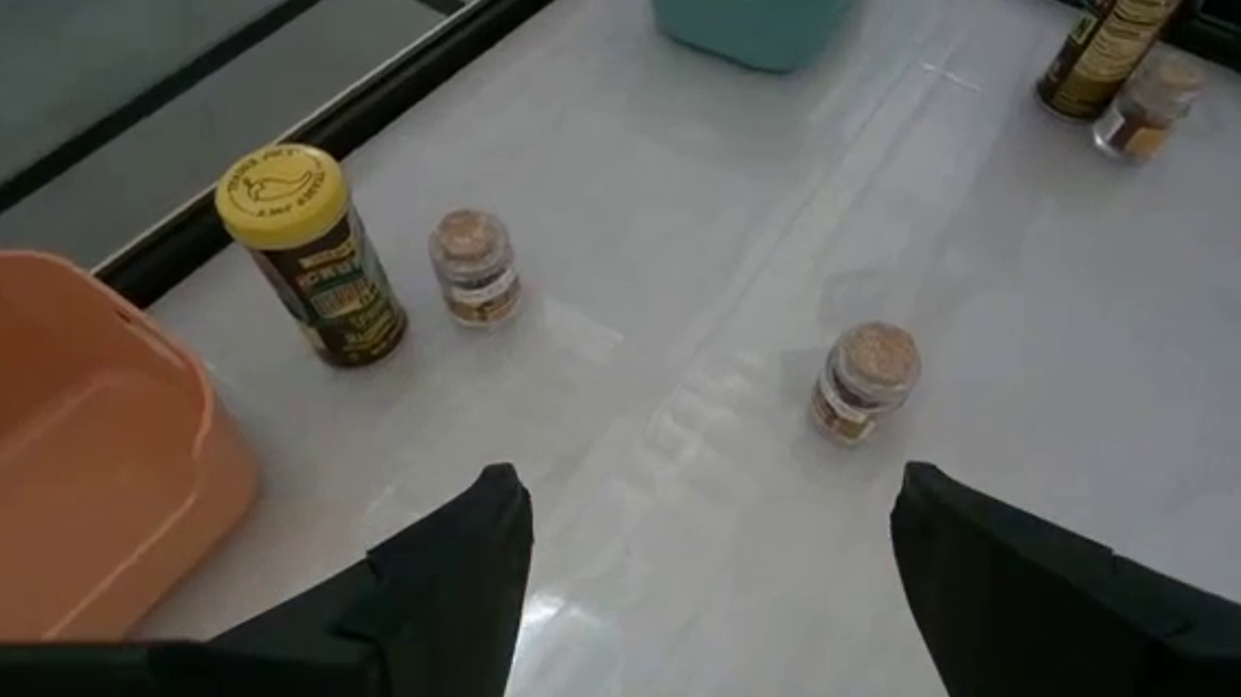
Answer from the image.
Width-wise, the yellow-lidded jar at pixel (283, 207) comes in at 4.5 centimetres.
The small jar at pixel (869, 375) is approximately 3.8 centimetres in width.
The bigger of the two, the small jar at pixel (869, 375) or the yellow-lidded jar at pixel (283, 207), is the yellow-lidded jar.
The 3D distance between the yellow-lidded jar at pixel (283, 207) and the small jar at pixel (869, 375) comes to 25.3 centimetres.
